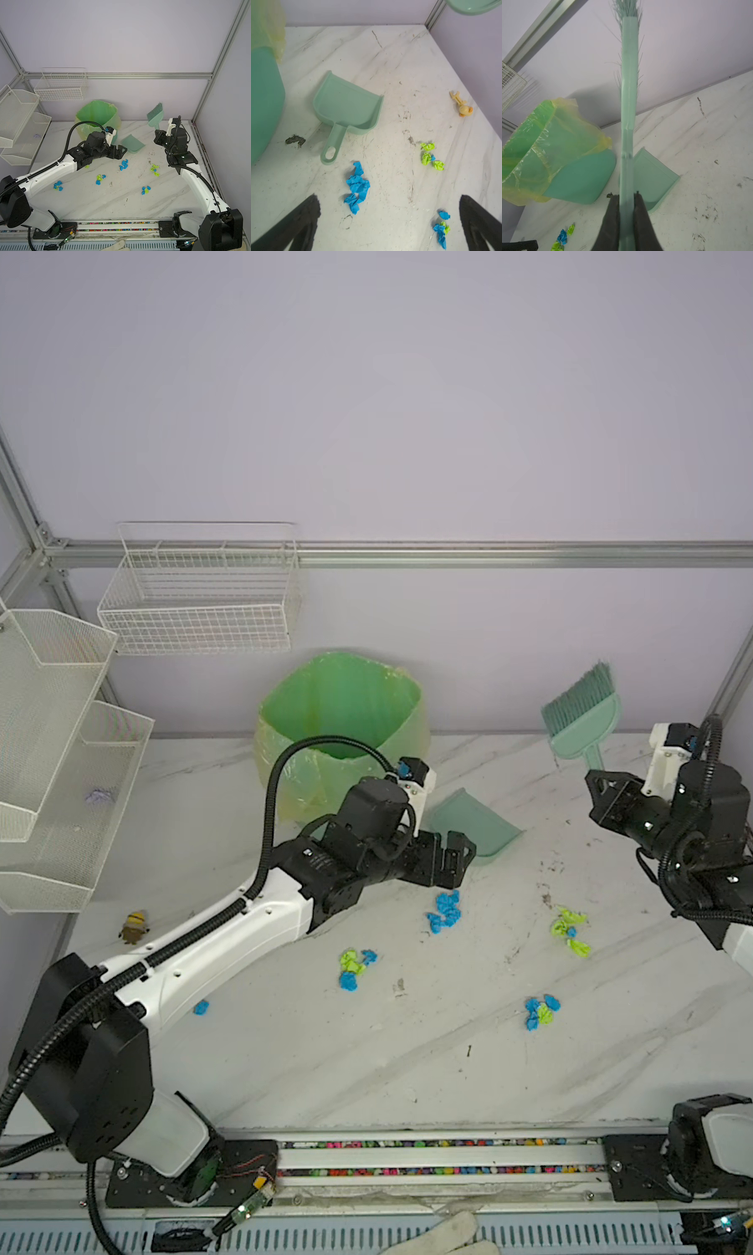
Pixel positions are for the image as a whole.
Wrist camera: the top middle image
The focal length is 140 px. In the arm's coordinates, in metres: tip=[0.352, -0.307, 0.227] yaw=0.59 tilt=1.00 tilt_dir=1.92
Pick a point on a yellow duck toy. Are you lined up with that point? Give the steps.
Yellow duck toy: at (464, 109)
Where the gripper would land if it went straight down: (350, 205)
Error right in the picture ≈ 0.324 m
Error up in the picture ≈ 0.251 m
Picture right, in the arm's axes = (cos(yaw), sin(yaw)) = (cos(0.59), sin(0.59)) = (0.831, 0.556)
Picture up, in the arm's axes = (-sin(yaw), cos(yaw)) = (-0.556, 0.831)
Move = error right × picture right + error up × picture up = 0.324 × (0.831, 0.556) + 0.251 × (-0.556, 0.831) = (0.130, 0.389) m
New position = tip + move = (0.352, -0.307) + (0.130, 0.389) = (0.482, 0.082) m
Length of the move = √(0.130² + 0.389²) = 0.410 m
Lined up (within 0.02 m)? 0.410 ≥ 0.02, so no
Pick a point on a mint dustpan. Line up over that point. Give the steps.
Mint dustpan: at (346, 104)
Where the gripper would land if it went straight down: (350, 205)
Error right in the picture ≈ -0.036 m
Error up in the picture ≈ 0.198 m
Picture right, in the arm's axes = (cos(yaw), sin(yaw)) = (cos(0.59), sin(0.59)) = (0.831, 0.556)
Picture up, in the arm's axes = (-sin(yaw), cos(yaw)) = (-0.556, 0.831)
Move = error right × picture right + error up × picture up = -0.036 × (0.831, 0.556) + 0.198 × (-0.556, 0.831) = (-0.140, 0.145) m
New position = tip + move = (0.352, -0.307) + (-0.140, 0.145) = (0.212, -0.162) m
Length of the move = √((-0.140)² + 0.145²) = 0.202 m
Lined up to begin with (within 0.02 m)? 0.202 ≥ 0.02, so no
